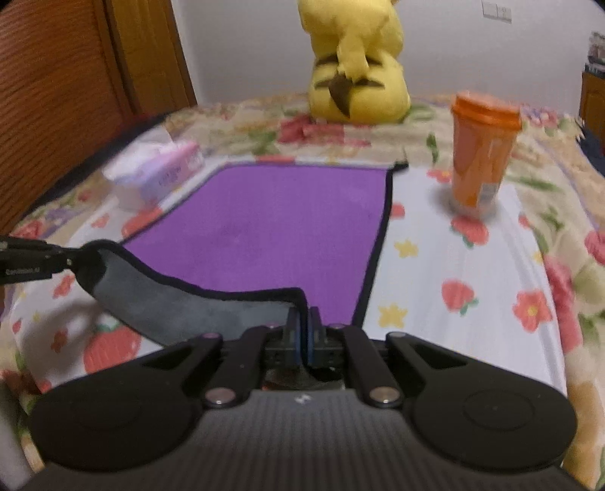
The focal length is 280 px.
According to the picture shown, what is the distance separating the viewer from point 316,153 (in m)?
0.504

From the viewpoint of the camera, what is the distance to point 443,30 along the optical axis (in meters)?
0.985

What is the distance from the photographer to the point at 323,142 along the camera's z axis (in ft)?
1.776

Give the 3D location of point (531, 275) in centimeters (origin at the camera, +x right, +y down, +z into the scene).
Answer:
(22.6, 2.8, 21.1)

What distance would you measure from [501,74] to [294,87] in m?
1.250

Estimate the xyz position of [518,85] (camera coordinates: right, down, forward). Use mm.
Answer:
(1186, -905, 1004)

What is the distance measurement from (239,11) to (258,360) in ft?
6.253

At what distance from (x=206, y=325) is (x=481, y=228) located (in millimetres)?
292

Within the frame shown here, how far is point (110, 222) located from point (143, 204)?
83mm

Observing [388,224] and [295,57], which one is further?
[295,57]

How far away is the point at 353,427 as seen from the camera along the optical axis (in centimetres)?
4.6

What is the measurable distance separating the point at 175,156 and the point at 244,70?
1494 mm

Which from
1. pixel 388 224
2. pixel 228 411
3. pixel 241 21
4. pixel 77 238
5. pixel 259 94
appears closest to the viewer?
pixel 228 411

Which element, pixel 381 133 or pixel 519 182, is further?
pixel 381 133

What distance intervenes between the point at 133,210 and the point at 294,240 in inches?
12.08

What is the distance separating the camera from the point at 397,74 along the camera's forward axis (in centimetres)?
53.4

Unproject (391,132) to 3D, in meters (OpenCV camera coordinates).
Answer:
(0.183, -0.245, 0.534)

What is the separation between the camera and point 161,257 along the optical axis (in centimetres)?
30.0

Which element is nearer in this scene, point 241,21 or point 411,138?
point 411,138

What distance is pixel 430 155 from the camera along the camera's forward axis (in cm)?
44.0

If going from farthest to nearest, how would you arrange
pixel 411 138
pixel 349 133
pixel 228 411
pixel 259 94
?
pixel 259 94, pixel 349 133, pixel 411 138, pixel 228 411

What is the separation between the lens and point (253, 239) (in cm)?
30.0

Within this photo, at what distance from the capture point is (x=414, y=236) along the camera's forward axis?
27.6 centimetres
